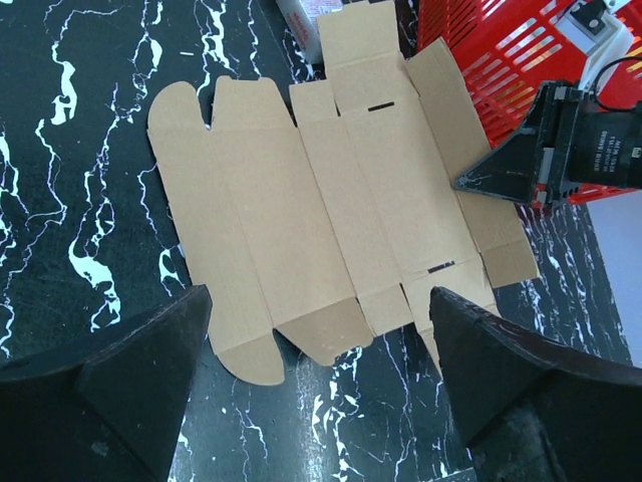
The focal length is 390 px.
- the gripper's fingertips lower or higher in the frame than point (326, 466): Higher.
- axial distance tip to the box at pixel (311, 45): 336mm.
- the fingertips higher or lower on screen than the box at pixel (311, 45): Lower.
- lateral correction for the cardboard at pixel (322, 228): Right by 1mm.
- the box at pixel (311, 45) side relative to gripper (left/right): Left.
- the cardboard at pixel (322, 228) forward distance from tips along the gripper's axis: 162mm.
